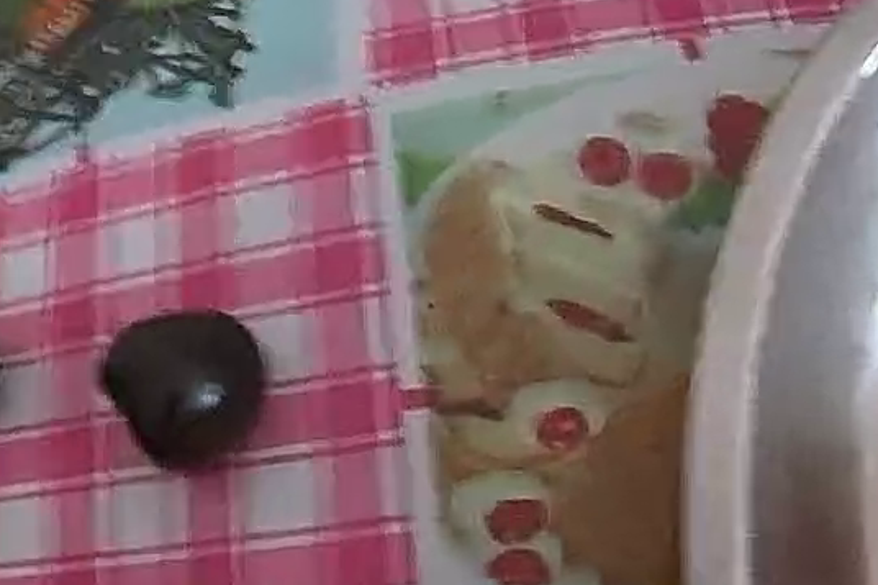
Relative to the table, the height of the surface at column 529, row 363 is 0.0 inches.
